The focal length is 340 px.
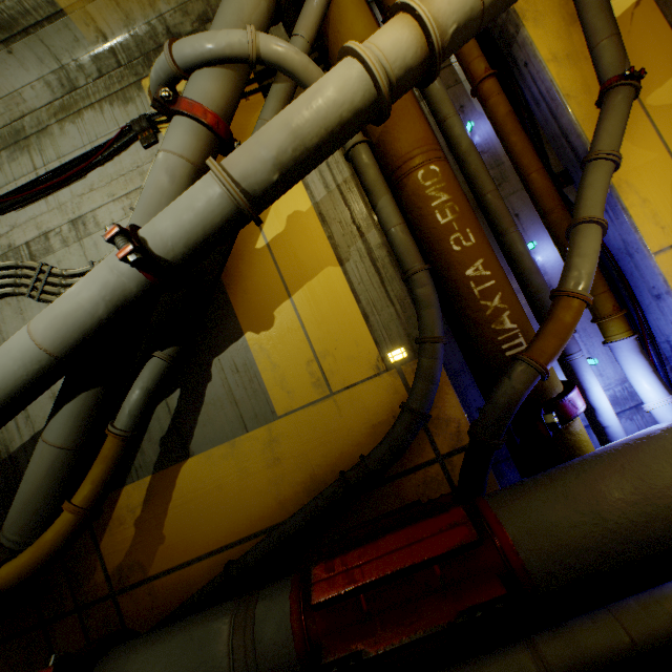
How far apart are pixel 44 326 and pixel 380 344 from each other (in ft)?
9.88

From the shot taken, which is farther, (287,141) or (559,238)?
(559,238)

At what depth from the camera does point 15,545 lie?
313 cm

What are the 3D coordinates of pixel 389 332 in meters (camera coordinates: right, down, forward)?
(0.58, -0.04, 3.68)

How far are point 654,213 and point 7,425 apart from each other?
25.1 feet

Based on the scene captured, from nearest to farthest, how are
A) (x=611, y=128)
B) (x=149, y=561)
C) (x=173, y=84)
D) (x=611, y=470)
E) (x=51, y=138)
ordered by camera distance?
(x=611, y=470) → (x=611, y=128) → (x=173, y=84) → (x=149, y=561) → (x=51, y=138)

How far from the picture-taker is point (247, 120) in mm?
4016

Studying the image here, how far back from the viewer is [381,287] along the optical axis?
3.72 m

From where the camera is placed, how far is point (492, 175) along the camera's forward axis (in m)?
4.15

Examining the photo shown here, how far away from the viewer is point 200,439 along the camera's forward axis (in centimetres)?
379

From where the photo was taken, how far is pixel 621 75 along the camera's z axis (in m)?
3.23

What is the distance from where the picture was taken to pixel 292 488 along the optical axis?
3.66 m

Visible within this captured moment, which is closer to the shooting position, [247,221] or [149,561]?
[247,221]

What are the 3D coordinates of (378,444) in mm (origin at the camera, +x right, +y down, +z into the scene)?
(430, 1098, 3395)

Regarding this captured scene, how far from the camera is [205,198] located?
8.79 ft

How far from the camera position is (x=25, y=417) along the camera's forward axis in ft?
13.1

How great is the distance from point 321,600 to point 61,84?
6.35m

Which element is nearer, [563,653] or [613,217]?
[563,653]

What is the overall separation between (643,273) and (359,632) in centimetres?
438

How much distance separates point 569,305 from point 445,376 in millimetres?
1296

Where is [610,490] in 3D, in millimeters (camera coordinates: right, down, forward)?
(1875, 1058, 2295)

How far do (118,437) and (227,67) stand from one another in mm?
3723

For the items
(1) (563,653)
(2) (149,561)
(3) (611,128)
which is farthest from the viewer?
(2) (149,561)
